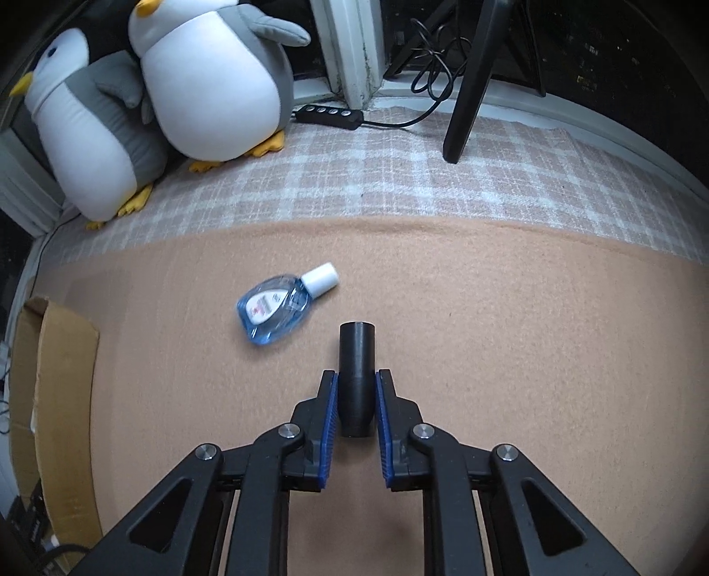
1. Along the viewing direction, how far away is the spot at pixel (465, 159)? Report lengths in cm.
17.8cm
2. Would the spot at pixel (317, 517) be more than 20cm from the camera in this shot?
nope
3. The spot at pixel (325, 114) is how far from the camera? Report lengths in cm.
20.7cm
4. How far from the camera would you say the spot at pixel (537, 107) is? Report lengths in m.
0.190m
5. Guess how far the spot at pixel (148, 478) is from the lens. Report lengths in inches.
4.7in
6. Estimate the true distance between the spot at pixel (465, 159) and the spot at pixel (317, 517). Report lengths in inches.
10.0in
